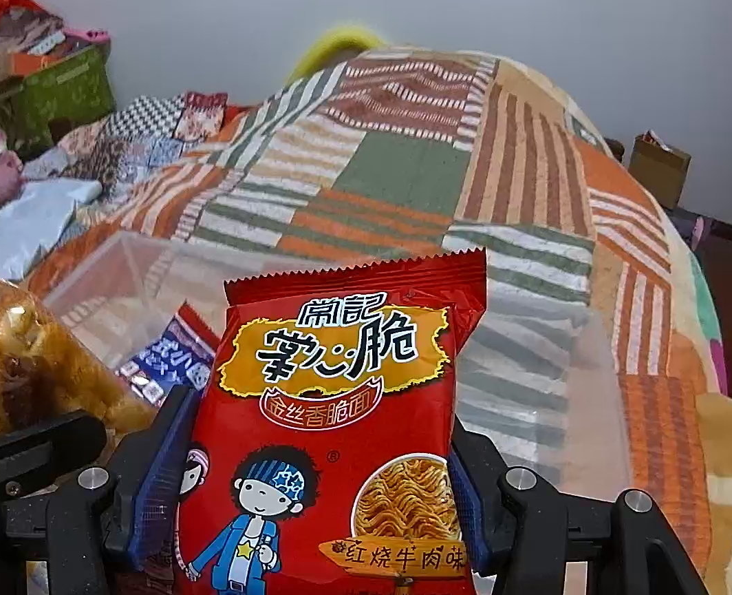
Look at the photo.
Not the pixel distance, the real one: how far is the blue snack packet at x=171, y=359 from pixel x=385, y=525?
13.6cm
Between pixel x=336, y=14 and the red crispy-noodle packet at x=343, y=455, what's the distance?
147.7cm
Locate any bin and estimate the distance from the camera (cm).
x=109, y=276, 20.4cm
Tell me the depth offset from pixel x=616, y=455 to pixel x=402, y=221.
14.8cm
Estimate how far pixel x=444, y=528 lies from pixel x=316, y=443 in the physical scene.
3.6cm
